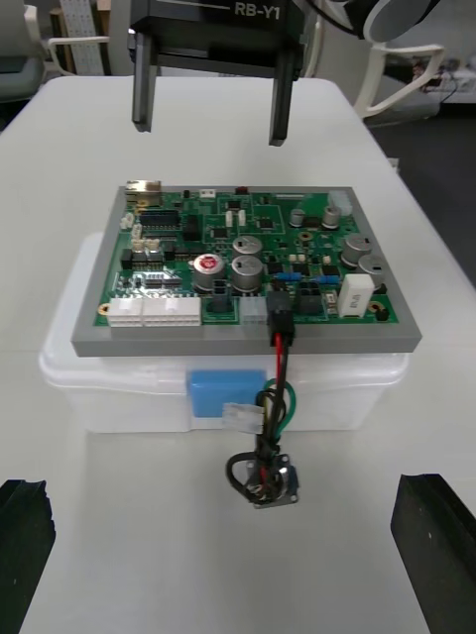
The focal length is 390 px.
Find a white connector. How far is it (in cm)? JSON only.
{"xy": [119, 311], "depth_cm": 21.2}
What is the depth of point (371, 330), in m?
0.218
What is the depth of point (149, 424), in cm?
32.2
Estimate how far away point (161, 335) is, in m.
0.213
